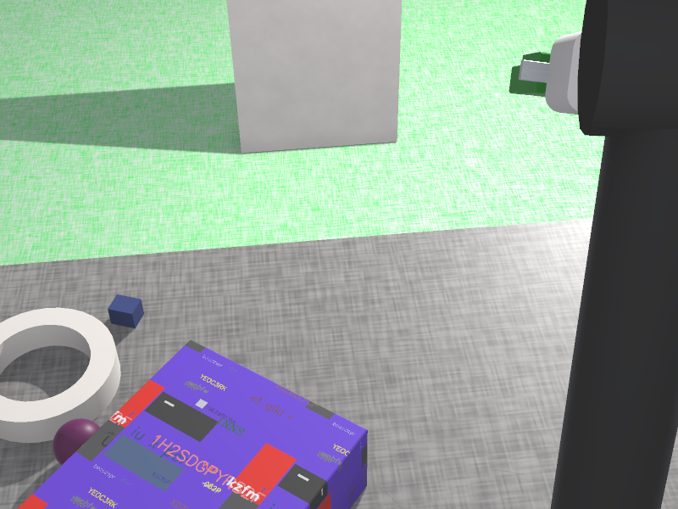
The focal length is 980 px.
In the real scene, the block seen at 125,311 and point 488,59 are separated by 1.79 m, point to point.
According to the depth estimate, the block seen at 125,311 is 0.78 m from the camera.
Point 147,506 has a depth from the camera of 0.59 m.
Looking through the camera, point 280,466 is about 0.61 m away.
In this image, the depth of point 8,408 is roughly 0.70 m.
